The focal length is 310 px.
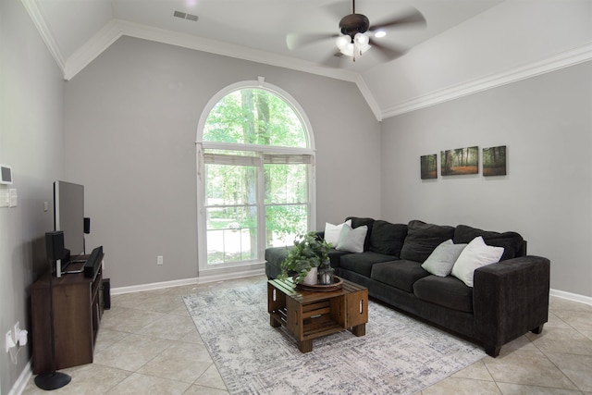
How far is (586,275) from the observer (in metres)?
3.56

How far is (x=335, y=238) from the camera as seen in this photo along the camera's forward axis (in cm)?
457

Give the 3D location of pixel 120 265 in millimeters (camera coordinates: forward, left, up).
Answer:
(4082, 2291, -895)

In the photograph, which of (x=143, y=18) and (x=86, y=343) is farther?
(x=143, y=18)

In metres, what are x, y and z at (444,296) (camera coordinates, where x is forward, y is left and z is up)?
(2.73, -1.30, -0.87)

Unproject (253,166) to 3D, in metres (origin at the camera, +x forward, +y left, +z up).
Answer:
(4.98, 0.67, 0.49)

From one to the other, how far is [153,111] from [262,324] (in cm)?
314

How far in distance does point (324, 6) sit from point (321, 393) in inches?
154

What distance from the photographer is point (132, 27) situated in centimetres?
406

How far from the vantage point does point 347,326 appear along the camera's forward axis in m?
2.72

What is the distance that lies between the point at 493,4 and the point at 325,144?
2.95 metres

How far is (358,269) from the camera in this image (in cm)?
382

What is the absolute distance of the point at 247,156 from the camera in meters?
4.89

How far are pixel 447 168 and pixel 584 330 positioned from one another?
272cm

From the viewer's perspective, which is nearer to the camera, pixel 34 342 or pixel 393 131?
pixel 34 342

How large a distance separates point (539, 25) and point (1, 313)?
5.55 metres

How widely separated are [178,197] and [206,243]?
804 millimetres

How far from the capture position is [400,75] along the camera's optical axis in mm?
5293

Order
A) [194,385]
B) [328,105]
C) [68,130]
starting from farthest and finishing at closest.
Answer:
[328,105]
[68,130]
[194,385]

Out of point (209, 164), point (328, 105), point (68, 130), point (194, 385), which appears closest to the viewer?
point (194, 385)

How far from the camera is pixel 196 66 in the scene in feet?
14.8

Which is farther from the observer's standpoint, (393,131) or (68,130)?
(393,131)

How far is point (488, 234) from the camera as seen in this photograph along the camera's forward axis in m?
3.03
